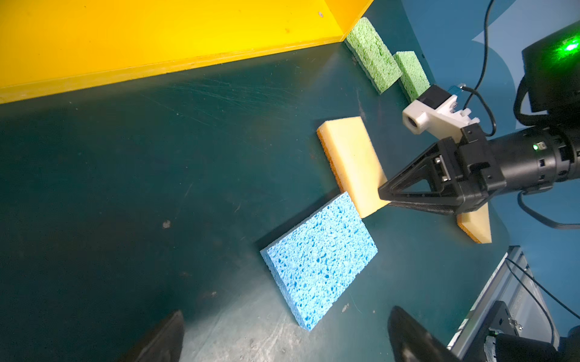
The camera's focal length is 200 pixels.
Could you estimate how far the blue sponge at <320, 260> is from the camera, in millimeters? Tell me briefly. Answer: Close to 196 millimetres.
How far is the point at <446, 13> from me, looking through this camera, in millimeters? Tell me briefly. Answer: About 466 millimetres from the camera.
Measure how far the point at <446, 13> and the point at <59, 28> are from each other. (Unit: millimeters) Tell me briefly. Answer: Close to 680 millimetres.
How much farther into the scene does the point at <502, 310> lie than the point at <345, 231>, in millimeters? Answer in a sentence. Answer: The point at <502, 310> is farther by 140 millimetres.
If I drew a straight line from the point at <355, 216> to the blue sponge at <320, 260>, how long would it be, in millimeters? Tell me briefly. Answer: Roughly 67 millimetres in a straight line.
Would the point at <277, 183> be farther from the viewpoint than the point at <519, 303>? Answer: nope
